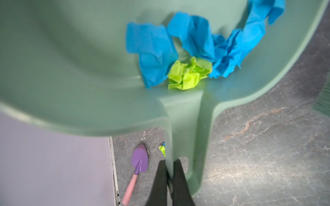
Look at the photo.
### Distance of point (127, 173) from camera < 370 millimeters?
No.

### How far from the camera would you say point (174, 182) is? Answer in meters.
The depth is 0.07 meters.

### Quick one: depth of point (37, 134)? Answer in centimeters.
I'd estimate 35 centimeters.

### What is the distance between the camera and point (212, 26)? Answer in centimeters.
It's roughly 8 centimeters from the lens.

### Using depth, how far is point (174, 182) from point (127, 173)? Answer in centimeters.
The distance is about 48 centimeters.

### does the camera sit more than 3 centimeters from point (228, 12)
Yes.

